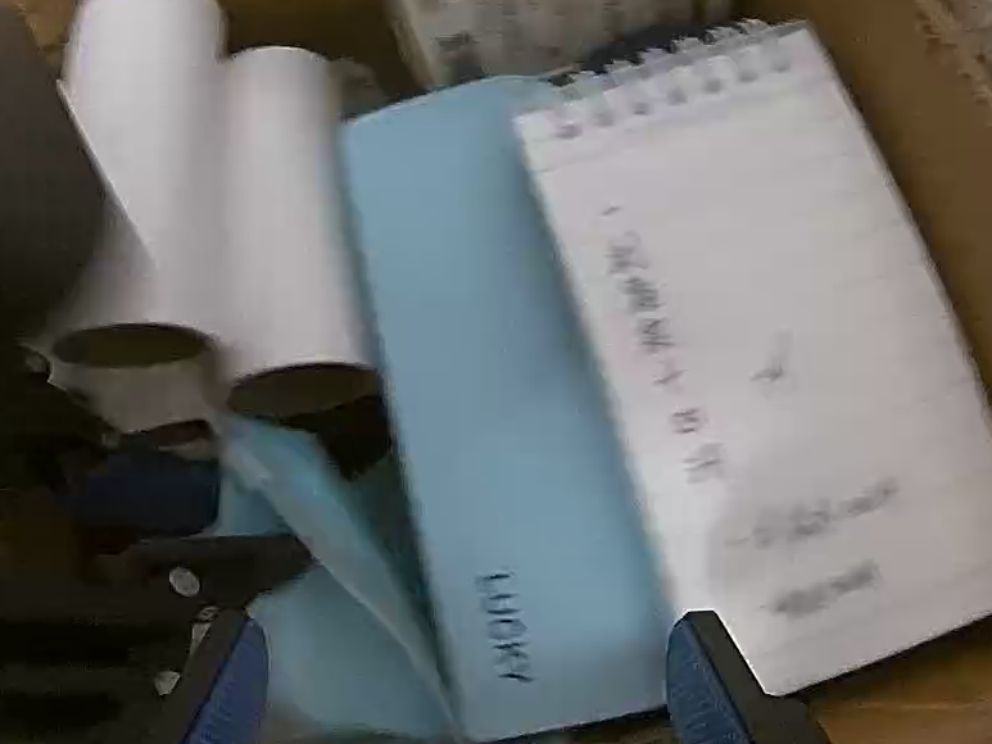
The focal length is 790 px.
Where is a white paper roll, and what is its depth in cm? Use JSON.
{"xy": [297, 353], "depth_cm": 16.7}
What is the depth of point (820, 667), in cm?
14.1
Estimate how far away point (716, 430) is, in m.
0.15
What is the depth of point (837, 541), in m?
0.14
